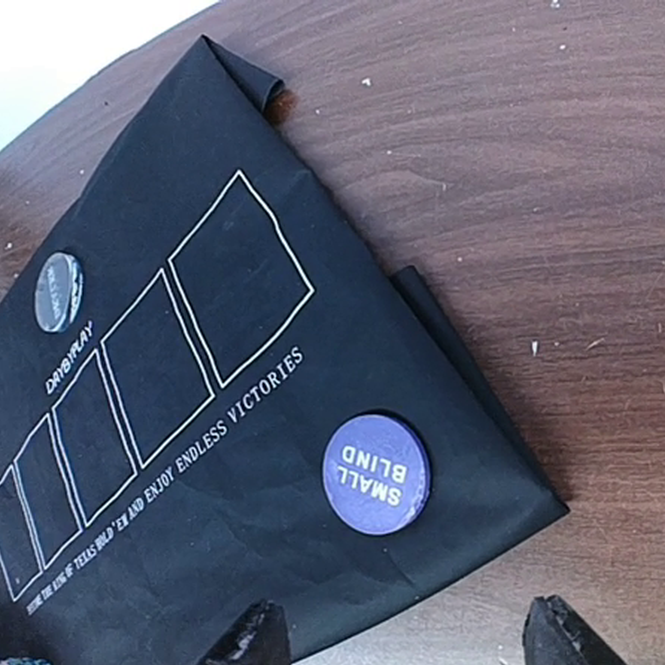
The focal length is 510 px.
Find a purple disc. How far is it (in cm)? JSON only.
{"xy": [376, 458], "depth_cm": 19.0}
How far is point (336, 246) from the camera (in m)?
0.221
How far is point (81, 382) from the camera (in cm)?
29.6
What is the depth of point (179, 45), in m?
0.344
